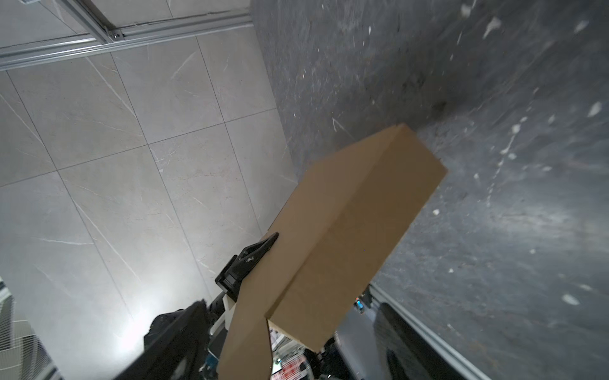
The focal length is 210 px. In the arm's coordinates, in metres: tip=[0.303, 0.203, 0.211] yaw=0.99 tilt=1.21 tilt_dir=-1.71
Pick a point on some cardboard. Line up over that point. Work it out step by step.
Cardboard: at (360, 195)
Spot straight below the gripper: (568, 178)
Error right in the image ≈ -0.049 m
Error up in the image ≈ -0.014 m
Image right, in the arm's axes = (cos(yaw), sin(yaw)) = (cos(0.99), sin(0.99)) = (0.549, 0.836)
Image up, in the arm's axes = (-sin(yaw), cos(yaw)) = (-0.836, 0.549)
Move = error right × image right + error up × image up = -0.049 × (0.549, 0.836) + (-0.014) × (-0.836, 0.549) = (-0.015, -0.049) m
Target = tip + move = (0.303, 0.203) + (-0.015, -0.049) = (0.288, 0.154) m
Length of the move = √((-0.015)² + (-0.049)²) = 0.051 m
Already lined up (within 0.02 m)? 0.051 ≥ 0.02, so no
